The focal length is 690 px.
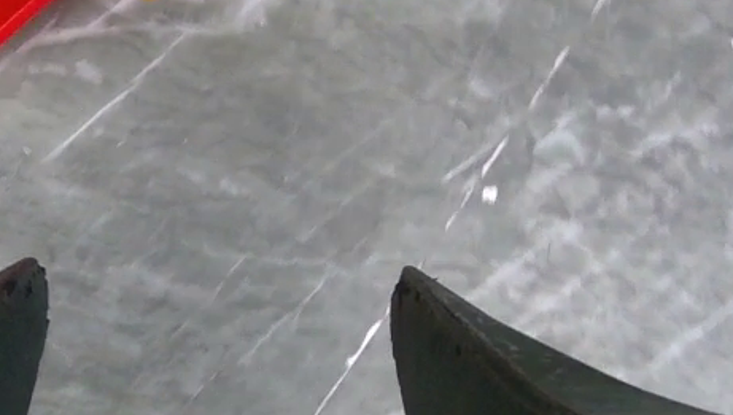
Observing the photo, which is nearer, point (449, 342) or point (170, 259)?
point (449, 342)

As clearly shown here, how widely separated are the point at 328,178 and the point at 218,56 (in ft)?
0.196

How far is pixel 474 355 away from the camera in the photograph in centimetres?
9.7

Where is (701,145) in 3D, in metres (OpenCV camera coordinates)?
(0.140, -0.027, 0.319)

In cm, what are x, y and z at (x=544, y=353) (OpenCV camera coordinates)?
(2.4, 2.0, 10.0)

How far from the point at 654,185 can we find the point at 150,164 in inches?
8.45

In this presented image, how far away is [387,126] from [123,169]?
0.307 ft

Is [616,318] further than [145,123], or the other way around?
[616,318]

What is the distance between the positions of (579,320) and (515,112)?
108 mm

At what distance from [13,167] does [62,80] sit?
31mm

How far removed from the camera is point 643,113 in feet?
0.979

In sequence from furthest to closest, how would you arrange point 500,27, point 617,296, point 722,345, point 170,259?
1. point 722,345
2. point 617,296
3. point 500,27
4. point 170,259

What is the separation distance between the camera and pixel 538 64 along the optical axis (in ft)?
0.879

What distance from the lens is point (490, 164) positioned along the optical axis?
0.274 meters

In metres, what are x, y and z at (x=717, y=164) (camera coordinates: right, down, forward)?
(0.150, -0.019, 0.328)

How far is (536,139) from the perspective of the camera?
0.916 ft

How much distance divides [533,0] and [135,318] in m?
0.181

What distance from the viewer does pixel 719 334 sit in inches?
14.60

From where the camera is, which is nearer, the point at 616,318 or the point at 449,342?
the point at 449,342

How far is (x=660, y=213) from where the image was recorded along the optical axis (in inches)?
12.72

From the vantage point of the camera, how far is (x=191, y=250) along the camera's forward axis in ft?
0.760

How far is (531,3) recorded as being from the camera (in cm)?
25.7

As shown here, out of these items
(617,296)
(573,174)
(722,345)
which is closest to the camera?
(573,174)
